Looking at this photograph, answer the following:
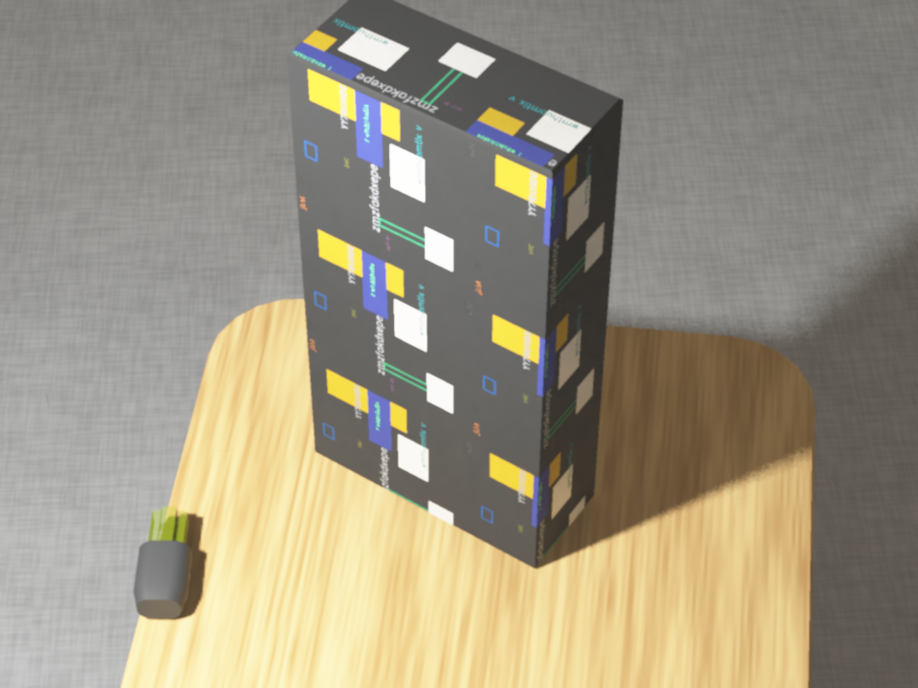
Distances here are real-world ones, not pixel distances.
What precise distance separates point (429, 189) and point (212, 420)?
0.177 m

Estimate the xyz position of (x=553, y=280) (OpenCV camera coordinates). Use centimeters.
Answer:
(2.7, -1.8, 64.7)

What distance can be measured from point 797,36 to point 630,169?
0.484 feet

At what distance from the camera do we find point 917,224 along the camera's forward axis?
3.780 feet

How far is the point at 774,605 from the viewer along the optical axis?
736mm

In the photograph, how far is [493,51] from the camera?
64.7cm

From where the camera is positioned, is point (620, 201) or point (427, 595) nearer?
point (427, 595)

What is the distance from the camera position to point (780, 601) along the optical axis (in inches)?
29.04

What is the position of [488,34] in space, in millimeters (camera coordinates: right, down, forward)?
(16, -174, 1254)

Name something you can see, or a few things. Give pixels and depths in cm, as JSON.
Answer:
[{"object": "box", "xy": [454, 268], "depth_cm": 66.6}]

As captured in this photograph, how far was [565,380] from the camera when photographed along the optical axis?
693 millimetres

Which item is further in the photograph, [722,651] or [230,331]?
[230,331]

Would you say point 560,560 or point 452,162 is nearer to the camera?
point 452,162

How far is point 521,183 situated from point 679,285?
1.667 feet

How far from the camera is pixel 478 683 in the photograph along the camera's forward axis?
71.5 cm

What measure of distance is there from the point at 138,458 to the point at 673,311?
0.274 meters

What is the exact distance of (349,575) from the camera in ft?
2.442

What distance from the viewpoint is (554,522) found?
742 mm
